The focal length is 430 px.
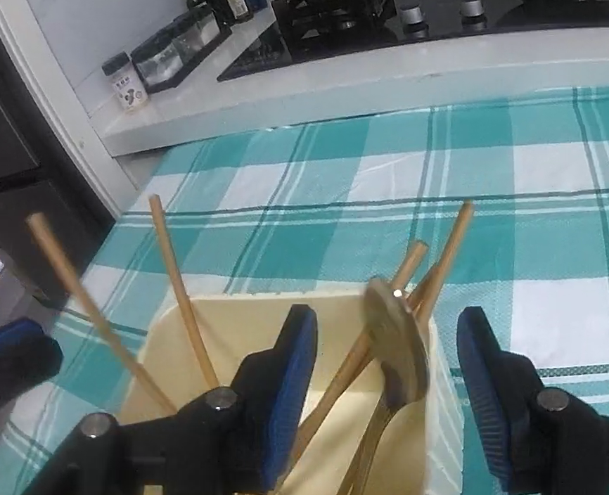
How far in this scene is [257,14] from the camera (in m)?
0.940

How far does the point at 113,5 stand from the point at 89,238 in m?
0.511

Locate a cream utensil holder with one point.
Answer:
(448, 419)

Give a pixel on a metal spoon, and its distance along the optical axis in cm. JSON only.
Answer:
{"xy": [399, 349], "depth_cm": 16.4}

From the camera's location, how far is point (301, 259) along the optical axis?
15.88 inches

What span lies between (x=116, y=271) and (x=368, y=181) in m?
0.331

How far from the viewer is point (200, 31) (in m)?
0.811

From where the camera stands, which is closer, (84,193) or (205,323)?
(205,323)

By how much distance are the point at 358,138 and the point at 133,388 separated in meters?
0.381

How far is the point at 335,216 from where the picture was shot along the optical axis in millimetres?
425

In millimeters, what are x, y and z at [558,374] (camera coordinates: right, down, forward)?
(162, 89, 240)

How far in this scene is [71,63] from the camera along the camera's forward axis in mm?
648

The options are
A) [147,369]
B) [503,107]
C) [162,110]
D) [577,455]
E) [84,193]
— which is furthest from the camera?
[84,193]

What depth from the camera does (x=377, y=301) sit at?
16.7 centimetres

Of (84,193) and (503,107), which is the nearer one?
(503,107)

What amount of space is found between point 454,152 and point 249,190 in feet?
0.790

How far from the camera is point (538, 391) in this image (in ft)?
0.252

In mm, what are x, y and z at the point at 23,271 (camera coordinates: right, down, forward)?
(-1132, 124, 1461)

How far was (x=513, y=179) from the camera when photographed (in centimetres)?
36.4
